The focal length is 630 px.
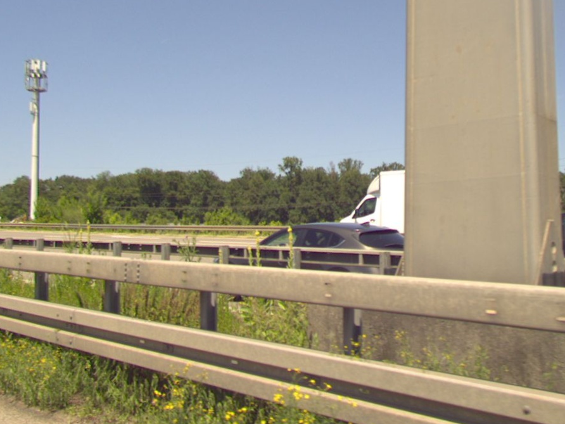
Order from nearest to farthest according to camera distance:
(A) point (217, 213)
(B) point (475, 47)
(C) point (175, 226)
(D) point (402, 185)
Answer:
(B) point (475, 47), (D) point (402, 185), (C) point (175, 226), (A) point (217, 213)

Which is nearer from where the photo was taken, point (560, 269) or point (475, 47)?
point (560, 269)

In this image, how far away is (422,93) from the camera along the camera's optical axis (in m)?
4.67

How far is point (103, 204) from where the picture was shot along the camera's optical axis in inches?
2382

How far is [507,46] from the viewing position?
13.8 feet

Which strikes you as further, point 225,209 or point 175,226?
point 225,209

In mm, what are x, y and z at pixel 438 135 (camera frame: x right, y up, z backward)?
(1158, 552, -4606)

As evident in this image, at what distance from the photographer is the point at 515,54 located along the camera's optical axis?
4185 millimetres

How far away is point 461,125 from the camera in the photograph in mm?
4494

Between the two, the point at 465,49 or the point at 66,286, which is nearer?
the point at 465,49

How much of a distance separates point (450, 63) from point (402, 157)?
757mm

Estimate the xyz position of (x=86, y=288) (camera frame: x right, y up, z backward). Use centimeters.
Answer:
(-285, -109, -946)

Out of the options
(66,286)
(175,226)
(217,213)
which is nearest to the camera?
(66,286)

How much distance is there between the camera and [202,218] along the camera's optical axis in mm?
50986

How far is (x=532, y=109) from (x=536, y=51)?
385mm

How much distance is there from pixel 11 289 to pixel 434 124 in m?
7.52

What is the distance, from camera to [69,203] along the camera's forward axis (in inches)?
2743

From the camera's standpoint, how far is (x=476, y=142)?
4.36 metres

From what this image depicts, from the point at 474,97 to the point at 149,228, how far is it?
1699 inches

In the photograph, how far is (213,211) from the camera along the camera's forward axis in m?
51.0

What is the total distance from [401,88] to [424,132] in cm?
43

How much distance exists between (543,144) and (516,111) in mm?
278

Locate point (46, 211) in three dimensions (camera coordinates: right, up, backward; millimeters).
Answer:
(-23814, 110, -65597)
